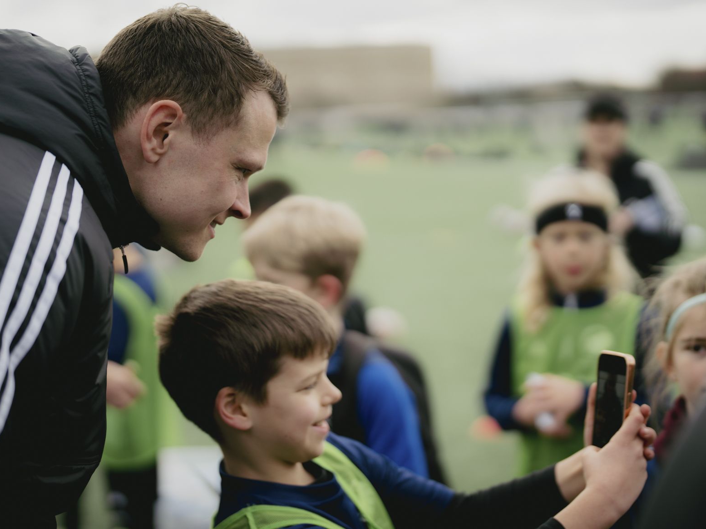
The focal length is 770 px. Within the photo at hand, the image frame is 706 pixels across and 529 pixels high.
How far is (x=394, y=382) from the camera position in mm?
2512

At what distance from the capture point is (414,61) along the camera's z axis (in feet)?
182

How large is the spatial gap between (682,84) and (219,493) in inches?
1321

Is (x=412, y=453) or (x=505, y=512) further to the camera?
(x=412, y=453)

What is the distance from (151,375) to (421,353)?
4.25 metres

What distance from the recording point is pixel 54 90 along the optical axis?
1.41m

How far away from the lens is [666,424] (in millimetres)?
2035

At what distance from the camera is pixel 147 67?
1575 millimetres

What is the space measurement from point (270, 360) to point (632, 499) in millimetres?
823

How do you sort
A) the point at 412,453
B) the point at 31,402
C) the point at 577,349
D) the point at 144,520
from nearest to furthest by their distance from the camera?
the point at 31,402 < the point at 412,453 < the point at 577,349 < the point at 144,520

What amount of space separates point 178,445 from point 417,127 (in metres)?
40.2

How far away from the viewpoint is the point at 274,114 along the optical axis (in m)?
1.71

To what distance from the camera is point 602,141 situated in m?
5.28

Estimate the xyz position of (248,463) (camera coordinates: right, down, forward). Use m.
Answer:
(-0.24, 0.46, 1.78)

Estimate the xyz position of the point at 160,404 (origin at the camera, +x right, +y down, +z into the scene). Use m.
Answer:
(-0.99, 0.73, 4.01)

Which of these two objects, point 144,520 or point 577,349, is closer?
point 577,349

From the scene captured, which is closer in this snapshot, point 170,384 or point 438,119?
point 170,384

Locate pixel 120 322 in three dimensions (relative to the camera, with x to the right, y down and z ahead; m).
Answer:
(-1.15, 0.29, 3.85)

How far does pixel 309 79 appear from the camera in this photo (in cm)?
4994

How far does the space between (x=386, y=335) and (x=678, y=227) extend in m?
2.63

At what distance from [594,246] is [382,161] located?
28.8 metres

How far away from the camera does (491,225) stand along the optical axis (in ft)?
53.8

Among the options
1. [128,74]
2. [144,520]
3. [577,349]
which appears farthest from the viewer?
[144,520]
